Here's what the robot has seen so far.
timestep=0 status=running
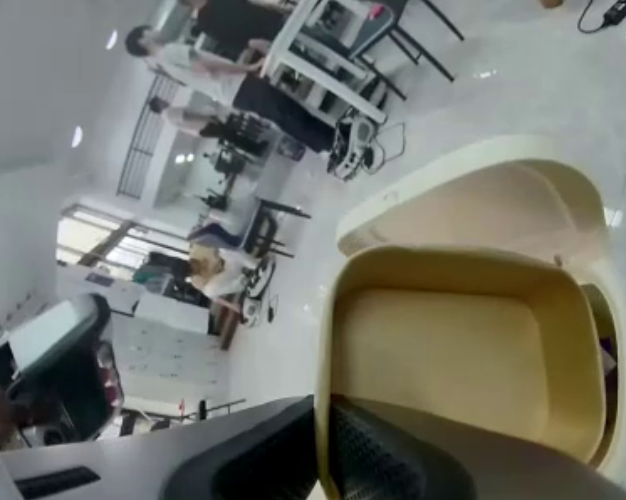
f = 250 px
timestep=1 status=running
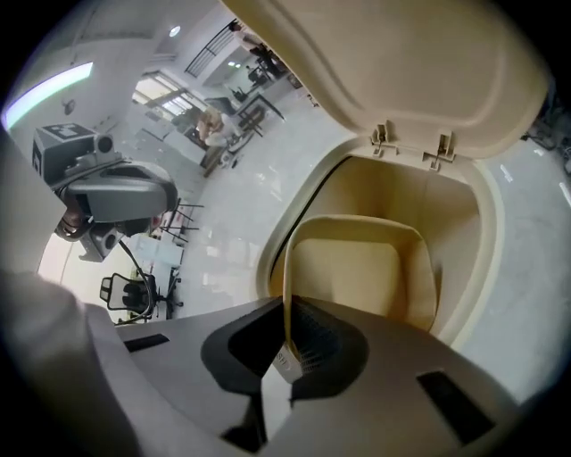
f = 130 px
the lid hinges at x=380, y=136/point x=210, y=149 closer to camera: the lid hinges at x=380, y=136
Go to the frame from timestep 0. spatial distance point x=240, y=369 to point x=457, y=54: 2.93 m
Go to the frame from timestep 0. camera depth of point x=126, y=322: 2.56 m
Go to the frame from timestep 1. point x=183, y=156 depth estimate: 2.16 m
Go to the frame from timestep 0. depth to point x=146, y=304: 2.97 m
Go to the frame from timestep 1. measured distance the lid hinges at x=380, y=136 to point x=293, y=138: 1.13 m
